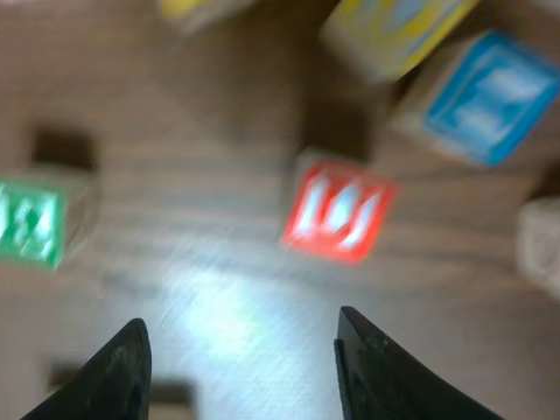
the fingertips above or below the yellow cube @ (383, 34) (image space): Below
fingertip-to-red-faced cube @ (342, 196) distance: 6.3 cm
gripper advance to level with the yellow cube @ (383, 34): 5.5 cm
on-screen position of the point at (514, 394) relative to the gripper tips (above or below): Below
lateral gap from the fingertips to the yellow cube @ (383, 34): Right: 4.6 cm
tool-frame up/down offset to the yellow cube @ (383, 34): Up: 7.2 cm
